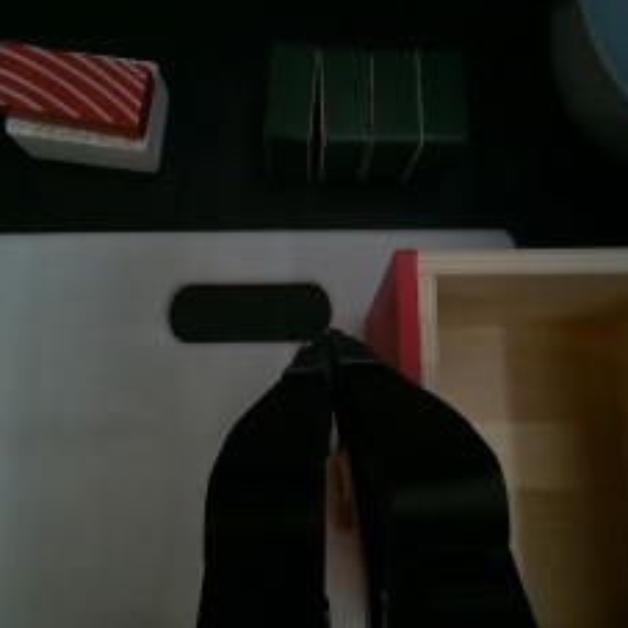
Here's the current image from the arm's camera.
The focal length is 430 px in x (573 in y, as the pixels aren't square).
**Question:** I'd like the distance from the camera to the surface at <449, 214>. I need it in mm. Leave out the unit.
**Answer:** 222

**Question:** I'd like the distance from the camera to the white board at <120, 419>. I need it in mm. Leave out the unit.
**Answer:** 202

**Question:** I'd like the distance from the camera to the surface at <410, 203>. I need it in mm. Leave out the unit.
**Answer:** 222

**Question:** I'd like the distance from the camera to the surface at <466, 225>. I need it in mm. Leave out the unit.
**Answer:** 222

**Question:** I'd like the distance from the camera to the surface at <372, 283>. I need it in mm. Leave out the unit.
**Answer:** 214

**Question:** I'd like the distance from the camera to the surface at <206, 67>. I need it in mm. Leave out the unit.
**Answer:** 229

